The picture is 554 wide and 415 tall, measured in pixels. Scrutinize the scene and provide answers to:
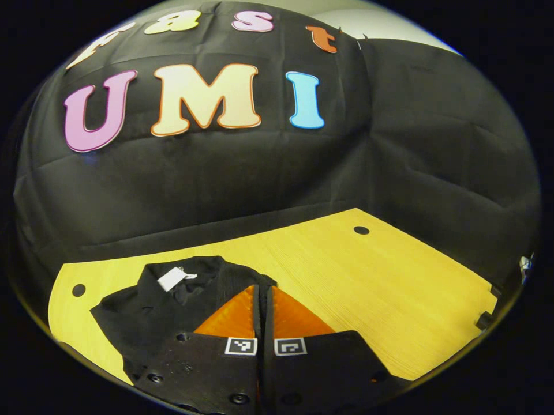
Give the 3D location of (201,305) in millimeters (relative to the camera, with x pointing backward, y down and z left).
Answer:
(-249, 190, 125)

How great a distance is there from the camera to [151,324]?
0.18 metres

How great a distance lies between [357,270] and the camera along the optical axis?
1.180 ft

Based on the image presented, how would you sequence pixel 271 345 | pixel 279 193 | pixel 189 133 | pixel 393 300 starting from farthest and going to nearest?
pixel 279 193, pixel 189 133, pixel 393 300, pixel 271 345

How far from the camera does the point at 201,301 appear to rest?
0.26 meters

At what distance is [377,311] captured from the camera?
24.4 centimetres

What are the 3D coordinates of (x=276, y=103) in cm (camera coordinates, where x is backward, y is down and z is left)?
(-51.5, -39.2, -0.2)

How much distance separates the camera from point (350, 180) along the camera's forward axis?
0.82 metres

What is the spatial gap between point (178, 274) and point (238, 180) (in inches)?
14.62

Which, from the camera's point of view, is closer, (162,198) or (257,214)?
(162,198)

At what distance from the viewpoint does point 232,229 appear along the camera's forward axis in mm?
627

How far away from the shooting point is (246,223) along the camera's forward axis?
647 mm

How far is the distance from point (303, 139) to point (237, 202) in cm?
34.8

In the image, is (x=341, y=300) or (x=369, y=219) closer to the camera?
(x=341, y=300)

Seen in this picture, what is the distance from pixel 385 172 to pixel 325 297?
748mm

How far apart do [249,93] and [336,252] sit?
583 millimetres

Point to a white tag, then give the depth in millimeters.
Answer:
(172, 279), 294 millimeters

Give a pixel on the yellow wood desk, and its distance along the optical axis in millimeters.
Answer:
(359,288), 306 millimeters

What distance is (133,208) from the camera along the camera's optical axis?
427mm
